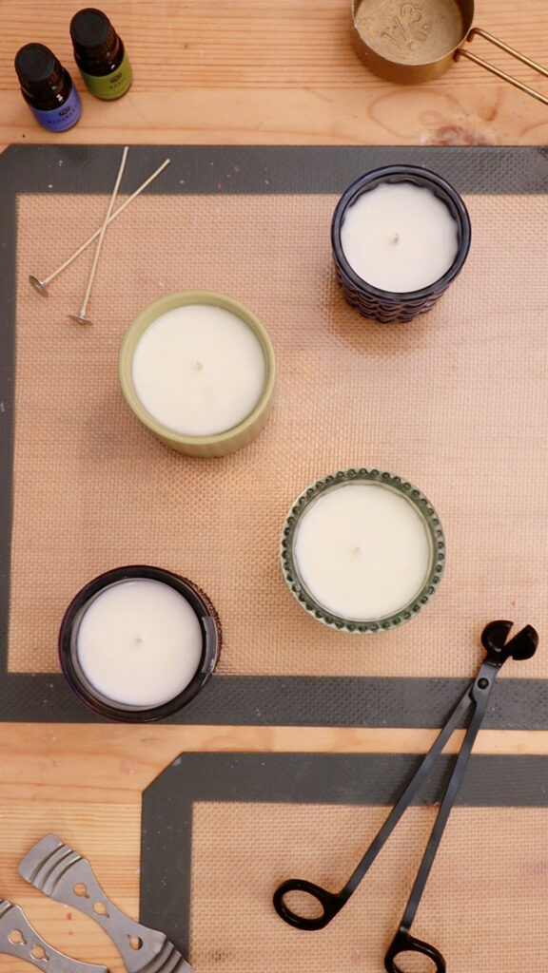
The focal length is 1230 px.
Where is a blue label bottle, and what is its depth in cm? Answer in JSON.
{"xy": [47, 87], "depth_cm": 62.1}
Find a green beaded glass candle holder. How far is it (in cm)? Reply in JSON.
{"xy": [428, 527], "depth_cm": 59.4}
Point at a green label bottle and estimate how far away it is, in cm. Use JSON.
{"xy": [100, 54], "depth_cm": 62.0}
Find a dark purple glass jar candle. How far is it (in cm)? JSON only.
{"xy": [139, 643], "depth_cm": 60.3}
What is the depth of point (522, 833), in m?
0.64
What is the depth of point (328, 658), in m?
0.64
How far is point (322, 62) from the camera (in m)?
0.66
